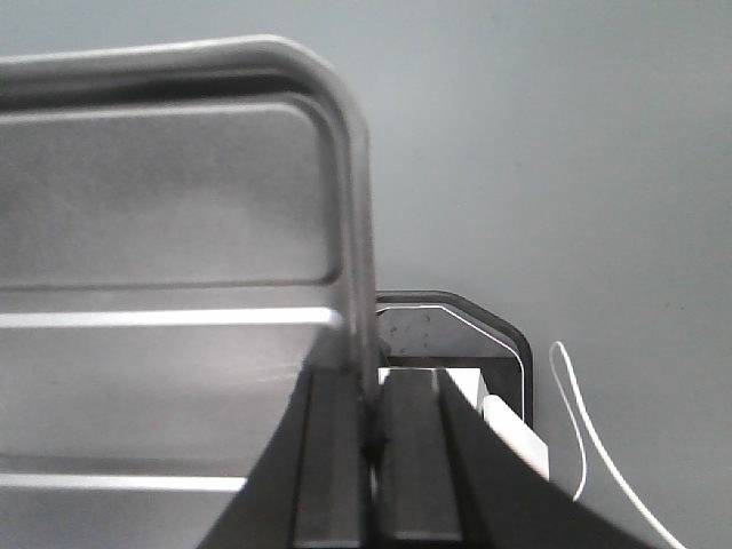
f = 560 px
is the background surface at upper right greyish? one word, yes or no Yes
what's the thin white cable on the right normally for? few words carrying power or data
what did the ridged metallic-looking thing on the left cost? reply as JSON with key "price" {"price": "can't tell from the photo"}
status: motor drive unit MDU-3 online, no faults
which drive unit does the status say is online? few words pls MDU-3
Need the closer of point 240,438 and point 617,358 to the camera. point 240,438
